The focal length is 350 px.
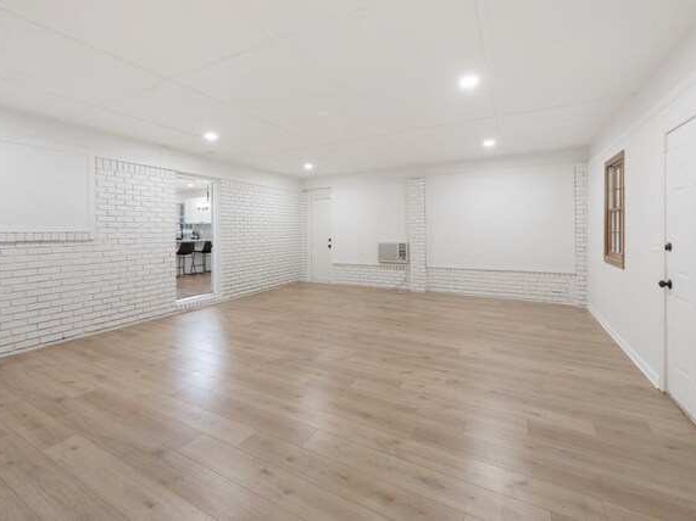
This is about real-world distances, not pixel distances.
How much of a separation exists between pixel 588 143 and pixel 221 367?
241 inches

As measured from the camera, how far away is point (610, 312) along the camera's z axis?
4.34m

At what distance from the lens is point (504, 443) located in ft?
6.92

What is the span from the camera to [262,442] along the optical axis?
2093 mm

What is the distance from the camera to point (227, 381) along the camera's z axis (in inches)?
116

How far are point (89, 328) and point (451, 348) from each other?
14.5ft

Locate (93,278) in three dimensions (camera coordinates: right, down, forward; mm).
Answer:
(-3257, 228, 4346)

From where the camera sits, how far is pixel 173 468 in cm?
186

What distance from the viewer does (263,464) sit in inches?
74.5

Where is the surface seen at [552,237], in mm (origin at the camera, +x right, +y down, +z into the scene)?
(3529, -386, 6133)

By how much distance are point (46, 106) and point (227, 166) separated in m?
3.08

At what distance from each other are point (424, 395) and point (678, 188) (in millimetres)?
2366

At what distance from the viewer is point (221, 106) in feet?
12.0

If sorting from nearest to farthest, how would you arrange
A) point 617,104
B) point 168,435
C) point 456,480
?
point 456,480, point 168,435, point 617,104

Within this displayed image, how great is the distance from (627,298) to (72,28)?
5.25m

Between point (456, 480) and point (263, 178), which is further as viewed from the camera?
point (263, 178)

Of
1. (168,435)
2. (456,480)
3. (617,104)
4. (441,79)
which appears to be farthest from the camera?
(617,104)

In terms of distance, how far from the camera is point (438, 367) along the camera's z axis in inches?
129

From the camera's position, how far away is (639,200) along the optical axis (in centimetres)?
330

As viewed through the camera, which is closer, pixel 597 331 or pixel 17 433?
pixel 17 433

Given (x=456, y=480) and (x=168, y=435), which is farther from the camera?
(x=168, y=435)

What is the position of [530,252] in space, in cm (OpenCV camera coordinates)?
(325, -14, 632)

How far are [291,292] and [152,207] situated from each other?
3.14 metres
